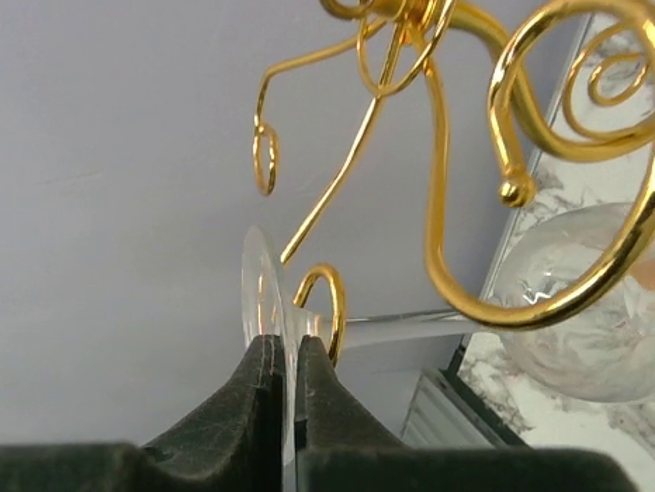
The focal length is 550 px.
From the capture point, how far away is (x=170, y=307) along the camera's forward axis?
50.2 cm

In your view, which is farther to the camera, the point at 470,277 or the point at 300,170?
the point at 470,277

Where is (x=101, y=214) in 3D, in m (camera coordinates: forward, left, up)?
(0.450, 0.186, 0.026)

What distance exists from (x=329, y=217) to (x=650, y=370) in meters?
0.387

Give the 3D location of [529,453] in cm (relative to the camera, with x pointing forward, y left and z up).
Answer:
(3.2, -1.2, -1.2)

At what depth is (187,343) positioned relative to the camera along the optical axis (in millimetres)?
523

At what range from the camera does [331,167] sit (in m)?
0.510

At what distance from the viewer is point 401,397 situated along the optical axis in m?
0.663

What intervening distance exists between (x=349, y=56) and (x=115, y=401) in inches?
15.12

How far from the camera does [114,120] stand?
43.0cm

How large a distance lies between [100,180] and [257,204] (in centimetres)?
13.3

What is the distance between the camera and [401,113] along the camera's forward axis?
20.35 inches

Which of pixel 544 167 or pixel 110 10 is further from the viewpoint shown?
pixel 544 167

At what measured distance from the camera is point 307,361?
11.7 centimetres

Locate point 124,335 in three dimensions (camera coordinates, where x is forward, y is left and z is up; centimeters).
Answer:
(49.5, 18.6, -8.2)

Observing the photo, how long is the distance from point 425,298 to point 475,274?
6.2 centimetres

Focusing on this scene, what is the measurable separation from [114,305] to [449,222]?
1.112 feet

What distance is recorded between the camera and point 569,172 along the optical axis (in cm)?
50.1

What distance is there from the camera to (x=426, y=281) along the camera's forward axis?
60.1 centimetres

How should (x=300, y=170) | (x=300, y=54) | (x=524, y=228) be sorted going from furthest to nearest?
(x=524, y=228) → (x=300, y=170) → (x=300, y=54)

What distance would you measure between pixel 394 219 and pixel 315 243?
0.085m

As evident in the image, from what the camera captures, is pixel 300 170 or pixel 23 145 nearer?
pixel 23 145

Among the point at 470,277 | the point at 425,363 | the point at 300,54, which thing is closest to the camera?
the point at 300,54
